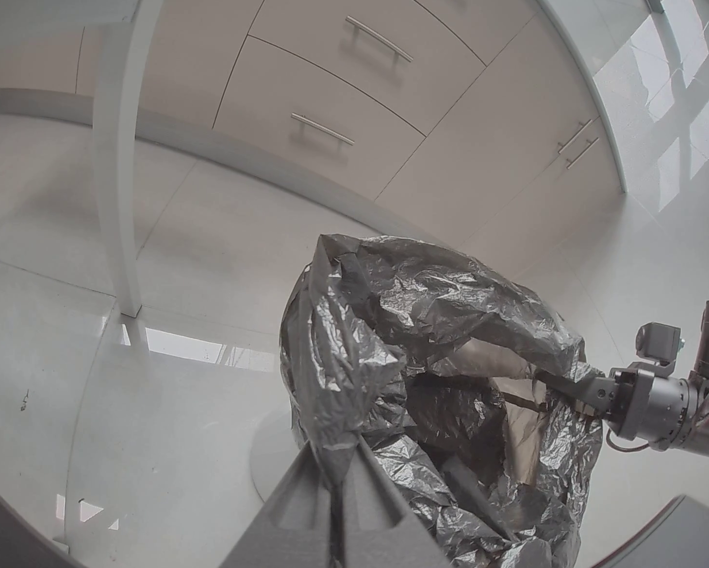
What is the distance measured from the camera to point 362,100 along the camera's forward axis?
1.581 feet

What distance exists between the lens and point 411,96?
48.3cm

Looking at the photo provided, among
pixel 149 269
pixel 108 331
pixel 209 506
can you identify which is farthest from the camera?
pixel 149 269

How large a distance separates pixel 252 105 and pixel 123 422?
0.612 meters

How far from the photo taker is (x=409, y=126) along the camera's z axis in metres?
0.538

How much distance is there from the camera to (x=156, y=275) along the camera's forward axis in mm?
335

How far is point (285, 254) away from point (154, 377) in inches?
13.96

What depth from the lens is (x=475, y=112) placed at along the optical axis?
51.6 centimetres

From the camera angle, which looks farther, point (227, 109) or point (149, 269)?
point (227, 109)

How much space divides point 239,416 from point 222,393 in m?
0.039

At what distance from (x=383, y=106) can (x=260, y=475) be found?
71.1 centimetres

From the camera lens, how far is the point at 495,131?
0.553 meters

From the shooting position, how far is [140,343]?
266mm

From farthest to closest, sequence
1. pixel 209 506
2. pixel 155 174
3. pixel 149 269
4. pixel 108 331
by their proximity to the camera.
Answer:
pixel 155 174
pixel 149 269
pixel 108 331
pixel 209 506

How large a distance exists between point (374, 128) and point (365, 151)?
0.063 meters

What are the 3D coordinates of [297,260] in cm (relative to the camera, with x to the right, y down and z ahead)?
(-12.5, -5.4, 54.5)

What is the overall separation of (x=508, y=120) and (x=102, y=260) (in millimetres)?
909

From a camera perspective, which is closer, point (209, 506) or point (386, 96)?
point (209, 506)

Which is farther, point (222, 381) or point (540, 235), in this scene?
point (540, 235)

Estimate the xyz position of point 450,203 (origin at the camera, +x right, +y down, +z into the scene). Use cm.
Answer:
(29.0, -24.4, 72.5)

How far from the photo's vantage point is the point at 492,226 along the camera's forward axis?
0.810 meters

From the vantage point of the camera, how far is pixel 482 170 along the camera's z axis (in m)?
0.644

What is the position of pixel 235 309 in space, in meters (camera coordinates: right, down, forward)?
(-0.198, 0.041, 0.389)
